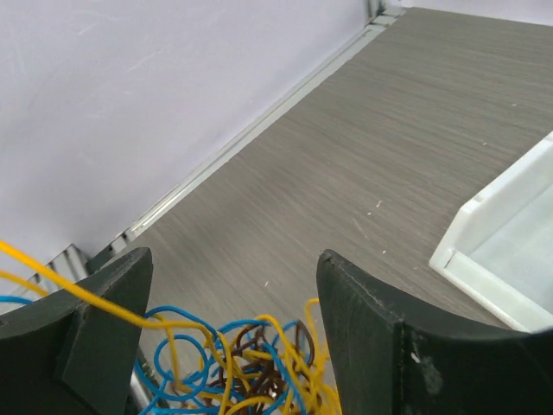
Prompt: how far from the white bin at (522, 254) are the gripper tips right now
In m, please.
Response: 0.35m.

